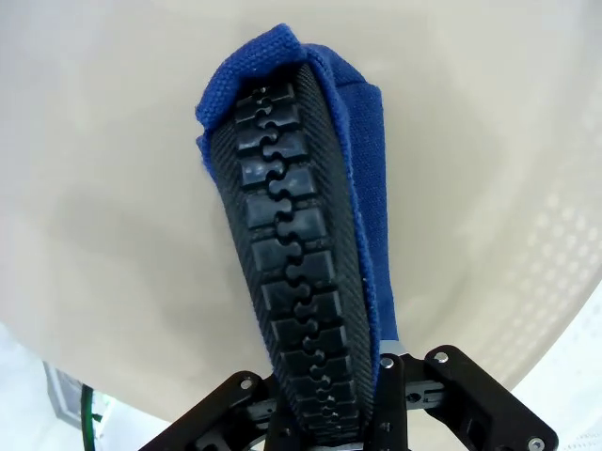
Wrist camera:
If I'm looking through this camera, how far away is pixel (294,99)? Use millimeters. 61 mm
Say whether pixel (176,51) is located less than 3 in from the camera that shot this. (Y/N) N
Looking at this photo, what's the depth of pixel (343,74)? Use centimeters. 12.2 cm
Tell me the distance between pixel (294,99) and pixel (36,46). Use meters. 0.176 m
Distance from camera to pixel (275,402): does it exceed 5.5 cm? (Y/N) Y
